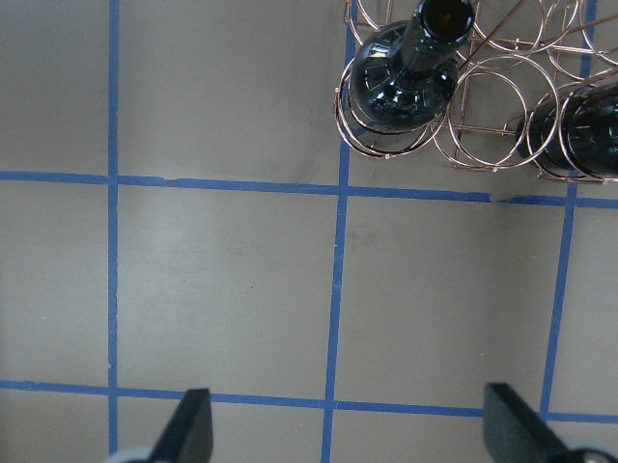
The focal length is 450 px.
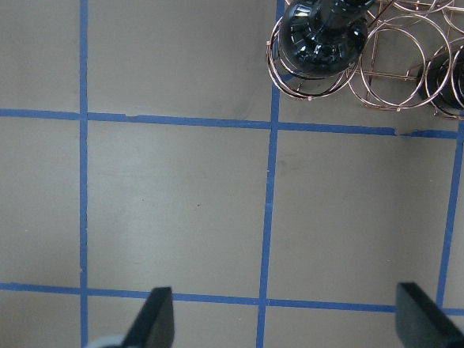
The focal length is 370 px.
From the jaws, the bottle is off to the right as seen in the photo.
